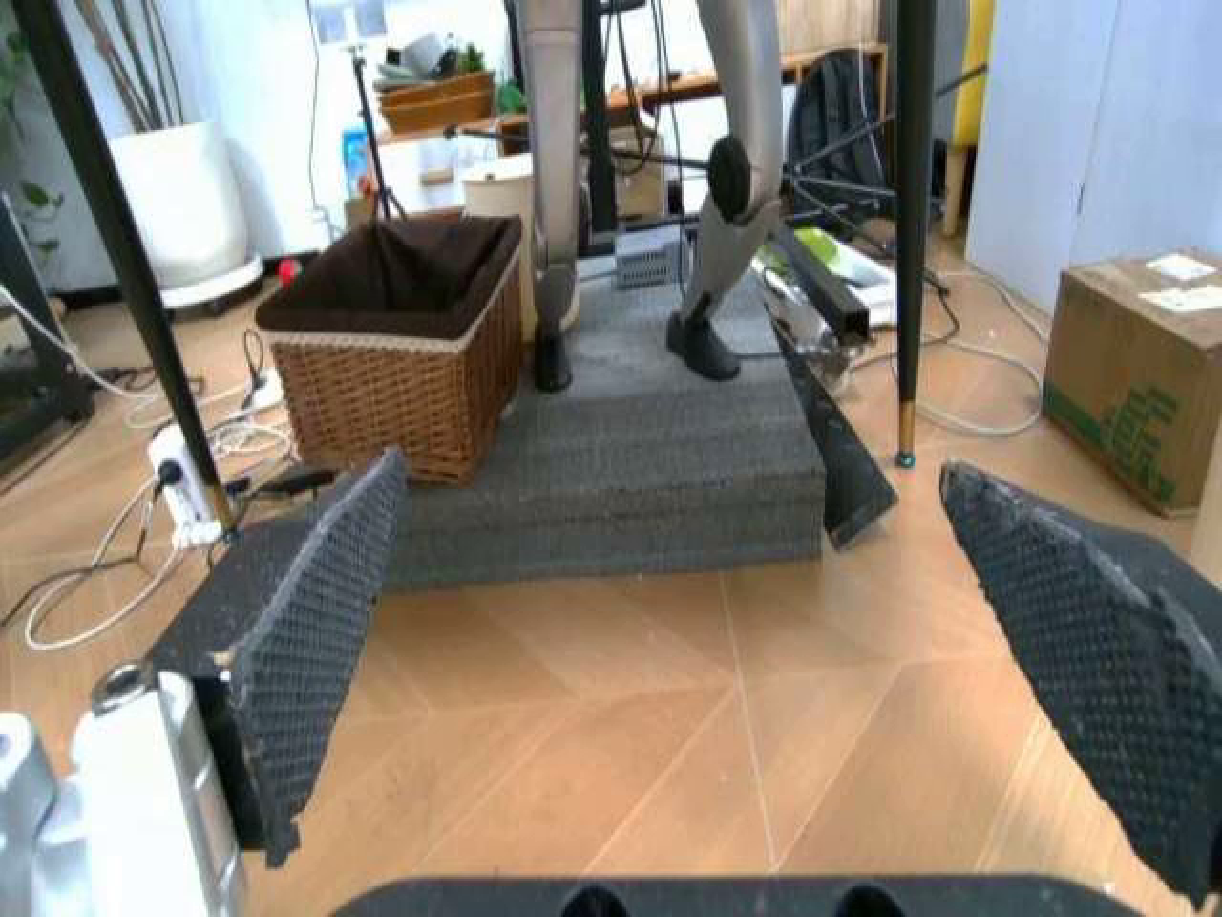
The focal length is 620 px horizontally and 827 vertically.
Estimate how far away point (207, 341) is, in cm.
204.6
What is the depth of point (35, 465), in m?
1.509
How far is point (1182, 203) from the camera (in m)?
1.075
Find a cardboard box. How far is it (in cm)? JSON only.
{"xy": [1137, 375], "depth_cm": 90.4}
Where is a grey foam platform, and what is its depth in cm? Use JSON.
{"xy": [611, 461], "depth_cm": 96.4}
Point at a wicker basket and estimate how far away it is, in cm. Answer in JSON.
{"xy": [392, 333], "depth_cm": 88.8}
